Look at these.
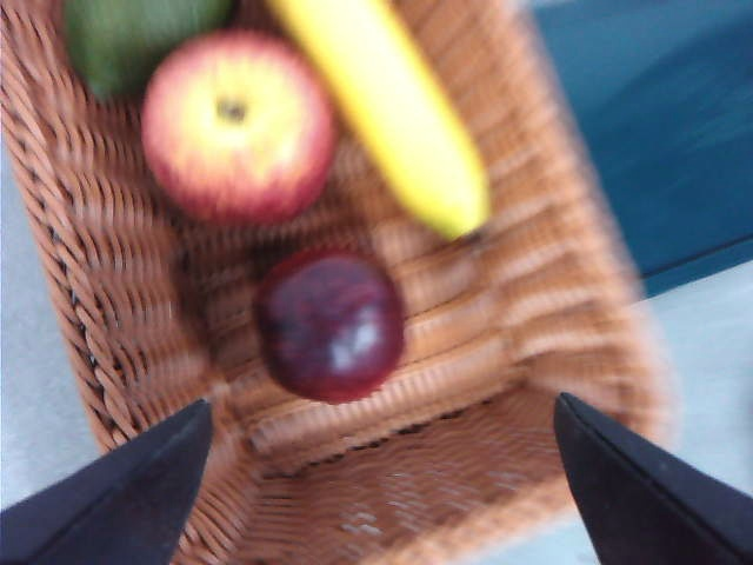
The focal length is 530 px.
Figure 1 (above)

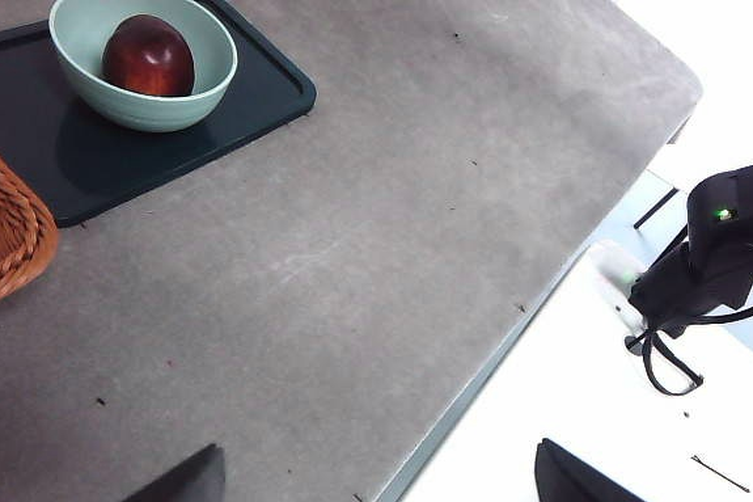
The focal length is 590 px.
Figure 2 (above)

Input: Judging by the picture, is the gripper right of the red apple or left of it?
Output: right
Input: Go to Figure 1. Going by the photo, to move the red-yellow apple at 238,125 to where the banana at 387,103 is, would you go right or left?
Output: right
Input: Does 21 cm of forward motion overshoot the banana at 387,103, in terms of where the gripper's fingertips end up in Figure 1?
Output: yes
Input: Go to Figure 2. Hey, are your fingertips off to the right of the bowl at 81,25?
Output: yes
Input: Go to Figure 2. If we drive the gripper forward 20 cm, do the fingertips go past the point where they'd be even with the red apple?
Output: no
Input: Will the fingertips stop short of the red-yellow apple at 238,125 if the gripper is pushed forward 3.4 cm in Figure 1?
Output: yes
